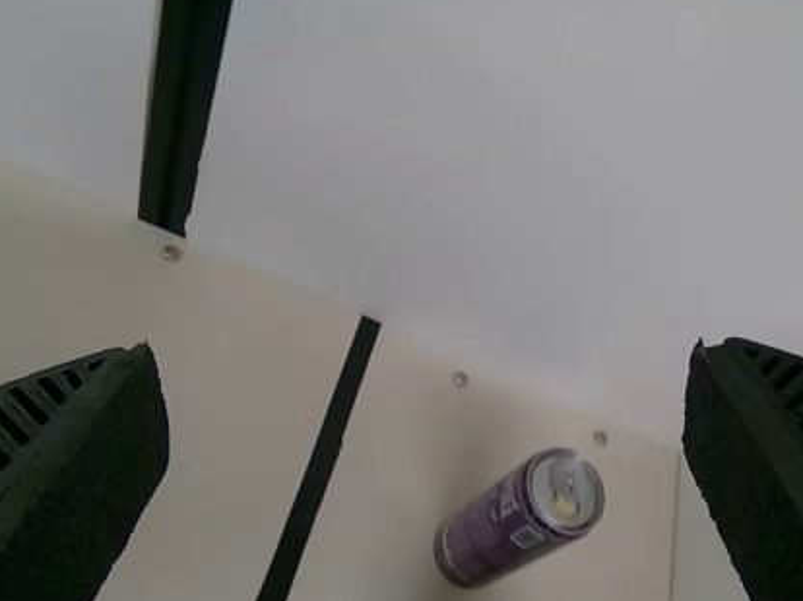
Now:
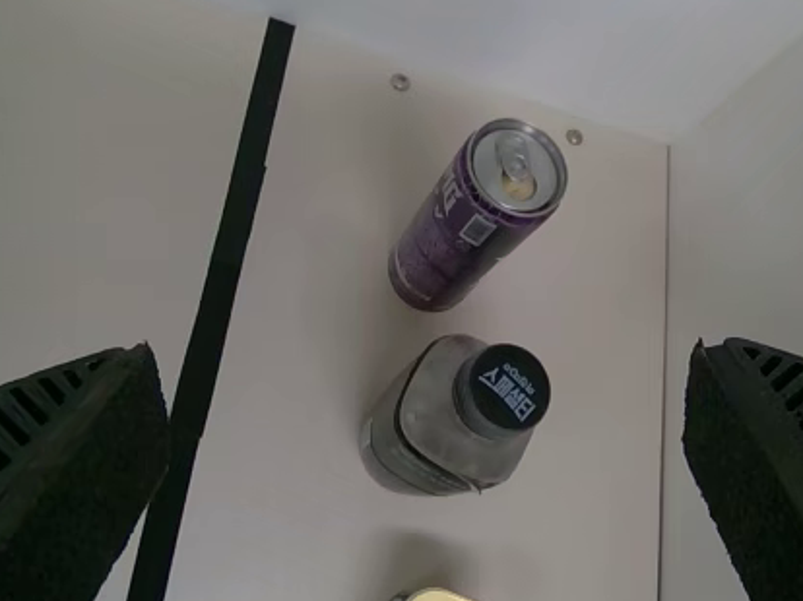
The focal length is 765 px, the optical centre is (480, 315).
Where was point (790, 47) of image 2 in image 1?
hidden
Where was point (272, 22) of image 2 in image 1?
[363, 319]
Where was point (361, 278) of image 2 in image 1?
[410, 551]
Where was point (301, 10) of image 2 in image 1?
[389, 309]
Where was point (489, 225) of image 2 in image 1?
[538, 535]
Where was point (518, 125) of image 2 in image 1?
[570, 454]
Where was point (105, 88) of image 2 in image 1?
[225, 363]
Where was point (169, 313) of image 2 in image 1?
[244, 566]
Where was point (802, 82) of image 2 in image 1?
hidden
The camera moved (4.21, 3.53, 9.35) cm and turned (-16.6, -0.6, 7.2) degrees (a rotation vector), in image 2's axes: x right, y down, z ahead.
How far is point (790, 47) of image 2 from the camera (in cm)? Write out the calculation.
In image 1: hidden, so can't triangulate
Depth: about 50.1 cm
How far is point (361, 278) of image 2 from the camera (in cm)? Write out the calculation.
In image 1: (410, 551)
Lens distortion: small
Corrected for the turn = (410, 551) rotated by (16.6, 0.6, -7.2) degrees = (436, 329)
Parallax in x = 436 - 361 = 75 px
Pixels from centre = 436 - 480 = -44 px
Depth = (focal length * move right - pixels from centre * move ahead) / parallax = (765 * 4.21 - (-44) * 9.35) / 75 = (3220.65 - (-411.4)) / 75 = 3632.05 / 75 = 48.4 cm
